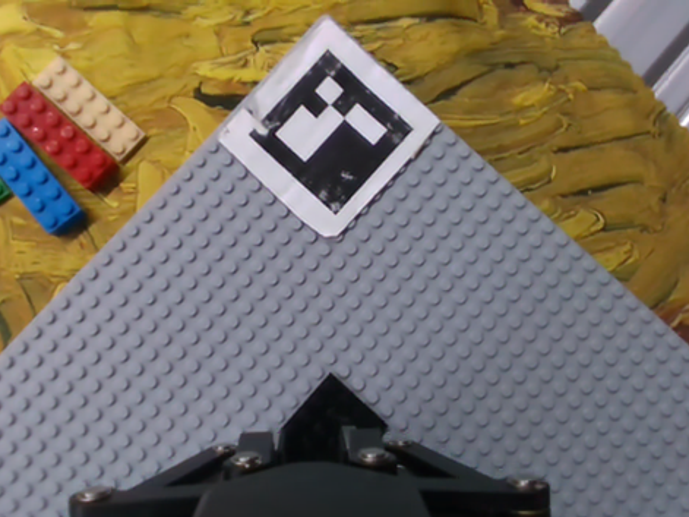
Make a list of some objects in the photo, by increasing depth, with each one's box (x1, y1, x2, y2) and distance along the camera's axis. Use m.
- red lego brick: [0, 82, 118, 190]; 0.269 m
- beige lego brick: [34, 57, 145, 161]; 0.276 m
- black and white marker: [219, 18, 437, 236]; 0.283 m

